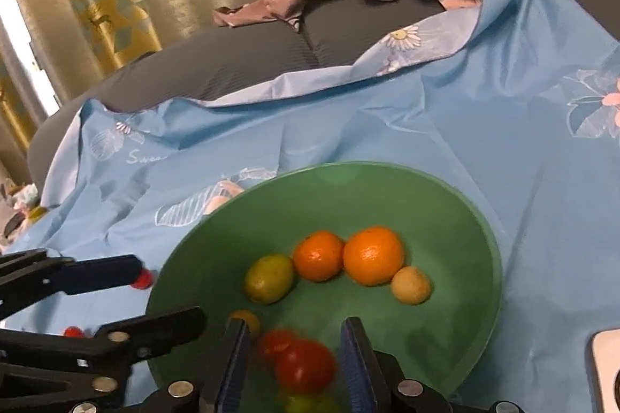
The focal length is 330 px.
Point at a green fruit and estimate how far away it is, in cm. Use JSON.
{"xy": [268, 281], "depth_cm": 24.7}
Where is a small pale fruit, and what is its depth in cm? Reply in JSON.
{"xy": [411, 286], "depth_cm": 21.2}
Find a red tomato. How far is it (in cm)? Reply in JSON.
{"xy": [306, 368], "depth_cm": 15.9}
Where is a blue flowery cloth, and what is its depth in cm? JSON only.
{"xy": [514, 100], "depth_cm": 40.0}
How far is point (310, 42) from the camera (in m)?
0.534
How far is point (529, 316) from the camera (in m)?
0.181
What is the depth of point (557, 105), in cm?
34.2
